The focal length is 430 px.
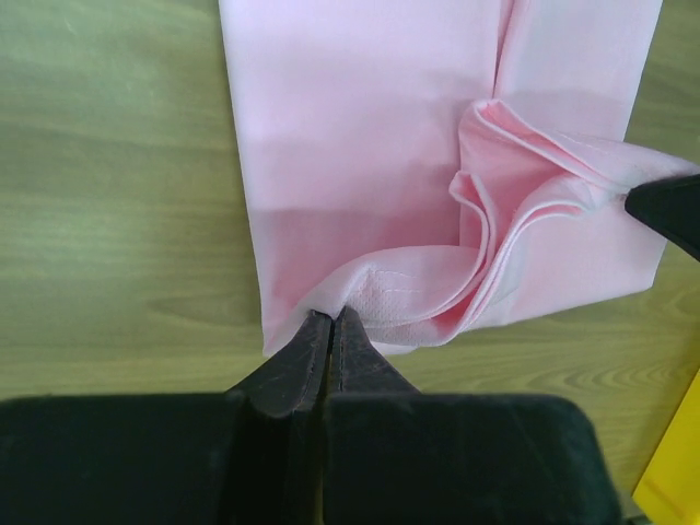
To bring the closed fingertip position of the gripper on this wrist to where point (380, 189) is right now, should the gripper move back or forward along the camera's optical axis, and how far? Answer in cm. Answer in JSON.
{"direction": "forward", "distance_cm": 6.2}

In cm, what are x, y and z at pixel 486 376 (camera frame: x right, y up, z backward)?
(9.5, -7.7, -30.4)

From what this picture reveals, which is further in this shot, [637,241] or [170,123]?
[637,241]

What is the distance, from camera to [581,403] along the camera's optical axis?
13.77 inches

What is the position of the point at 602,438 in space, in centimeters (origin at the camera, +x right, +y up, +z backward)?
(22.3, -15.2, -37.9)

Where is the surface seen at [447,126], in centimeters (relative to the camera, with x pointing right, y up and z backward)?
(4.7, 7.0, -21.1)

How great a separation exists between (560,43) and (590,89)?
33 millimetres

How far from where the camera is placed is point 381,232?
8.55 inches

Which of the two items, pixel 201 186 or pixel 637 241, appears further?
pixel 637 241

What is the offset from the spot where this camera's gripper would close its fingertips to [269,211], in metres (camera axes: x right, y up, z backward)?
(-0.034, 0.043, -0.053)

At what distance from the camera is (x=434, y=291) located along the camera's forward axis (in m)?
0.161

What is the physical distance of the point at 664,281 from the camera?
0.320 m

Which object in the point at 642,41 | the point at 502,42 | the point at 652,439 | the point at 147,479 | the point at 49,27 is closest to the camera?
the point at 147,479

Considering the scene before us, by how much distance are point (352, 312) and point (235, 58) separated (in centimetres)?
11.9

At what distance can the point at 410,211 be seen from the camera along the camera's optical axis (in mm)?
218

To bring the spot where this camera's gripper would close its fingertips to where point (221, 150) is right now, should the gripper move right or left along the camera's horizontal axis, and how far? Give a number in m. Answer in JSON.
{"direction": "left", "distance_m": 0.054}

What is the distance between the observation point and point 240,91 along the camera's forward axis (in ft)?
0.593

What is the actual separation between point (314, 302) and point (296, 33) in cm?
11.6

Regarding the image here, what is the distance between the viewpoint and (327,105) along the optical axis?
193mm

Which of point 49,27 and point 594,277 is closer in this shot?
point 49,27

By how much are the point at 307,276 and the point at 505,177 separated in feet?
0.347

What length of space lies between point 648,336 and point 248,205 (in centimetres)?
32.9

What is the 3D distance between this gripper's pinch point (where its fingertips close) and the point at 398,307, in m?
0.024

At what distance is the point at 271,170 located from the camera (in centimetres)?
19.6

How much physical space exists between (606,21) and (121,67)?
0.234m

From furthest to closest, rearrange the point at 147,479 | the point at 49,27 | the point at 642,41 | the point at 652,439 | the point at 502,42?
the point at 652,439 > the point at 642,41 > the point at 502,42 > the point at 49,27 > the point at 147,479

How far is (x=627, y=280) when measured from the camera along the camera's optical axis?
24.0 cm
